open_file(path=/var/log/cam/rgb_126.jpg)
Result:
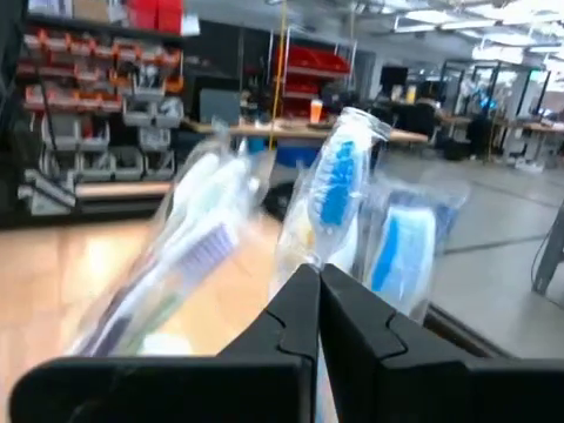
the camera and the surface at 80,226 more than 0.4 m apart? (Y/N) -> Y
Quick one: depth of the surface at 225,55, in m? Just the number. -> 4.130
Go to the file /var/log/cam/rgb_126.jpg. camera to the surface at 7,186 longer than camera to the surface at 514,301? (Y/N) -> N
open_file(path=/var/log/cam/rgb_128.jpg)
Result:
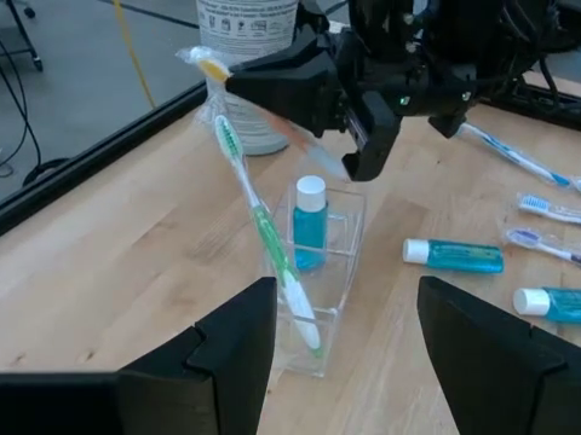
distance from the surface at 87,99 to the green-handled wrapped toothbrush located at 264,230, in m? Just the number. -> 2.343
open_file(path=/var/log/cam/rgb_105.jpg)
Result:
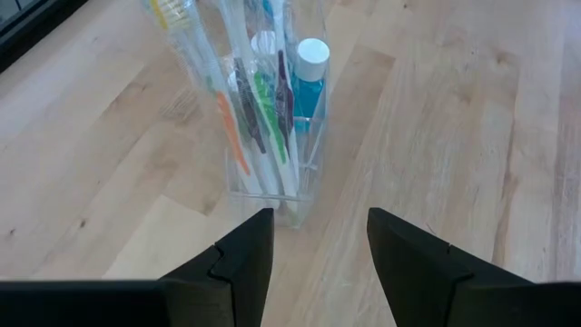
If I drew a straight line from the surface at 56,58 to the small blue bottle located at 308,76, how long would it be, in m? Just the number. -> 0.272
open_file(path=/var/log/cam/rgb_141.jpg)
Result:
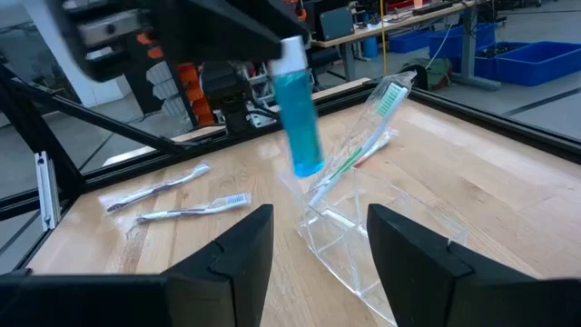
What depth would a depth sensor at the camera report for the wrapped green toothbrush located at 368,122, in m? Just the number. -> 0.269
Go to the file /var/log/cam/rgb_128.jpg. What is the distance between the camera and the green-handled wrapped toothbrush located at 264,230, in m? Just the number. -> 0.266
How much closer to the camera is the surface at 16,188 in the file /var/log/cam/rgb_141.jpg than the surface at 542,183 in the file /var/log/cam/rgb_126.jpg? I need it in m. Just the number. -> 2.480
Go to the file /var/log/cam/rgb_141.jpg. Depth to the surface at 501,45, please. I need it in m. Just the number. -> 2.827
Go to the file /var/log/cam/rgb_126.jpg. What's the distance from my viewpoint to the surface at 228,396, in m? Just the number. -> 0.035
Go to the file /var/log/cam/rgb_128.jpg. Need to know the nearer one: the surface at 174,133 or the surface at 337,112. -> surface at 337,112
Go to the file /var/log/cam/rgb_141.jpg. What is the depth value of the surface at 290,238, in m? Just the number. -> 0.347
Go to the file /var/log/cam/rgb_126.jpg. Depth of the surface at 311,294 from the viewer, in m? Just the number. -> 0.083
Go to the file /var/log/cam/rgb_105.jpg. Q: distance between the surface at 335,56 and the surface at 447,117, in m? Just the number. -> 0.137
